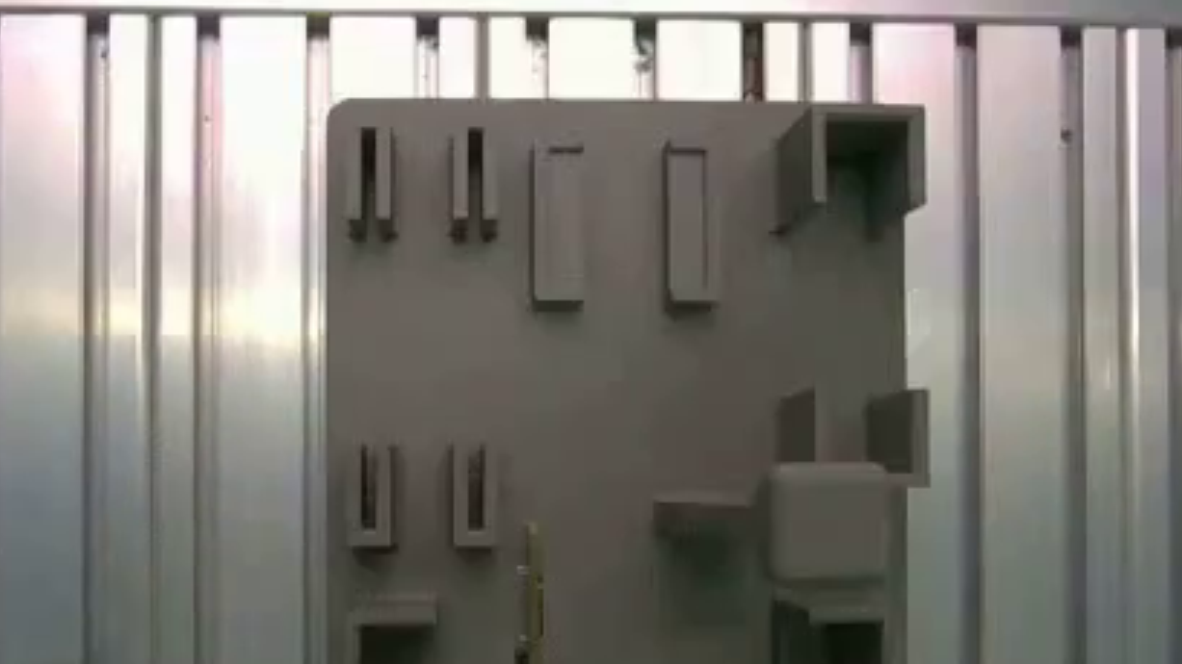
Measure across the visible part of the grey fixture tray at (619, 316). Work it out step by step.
Real size ≈ 20.1 cm
Opposite edges: (328, 405), (923, 405)
Size in the image = 923 − 328 = 595 px
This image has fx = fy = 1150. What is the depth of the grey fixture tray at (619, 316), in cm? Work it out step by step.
Distance from the camera = focal length × real size / size in the image = 1150 × 20.1 / 595 = 38.8 cm
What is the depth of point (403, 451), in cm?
40.6
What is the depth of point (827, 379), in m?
0.409
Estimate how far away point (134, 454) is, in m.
0.410
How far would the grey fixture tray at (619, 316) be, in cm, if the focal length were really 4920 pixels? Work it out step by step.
Distance from the camera = focal length × real size / size in the image = 4920 × 20.1 / 595 = 166.2 cm
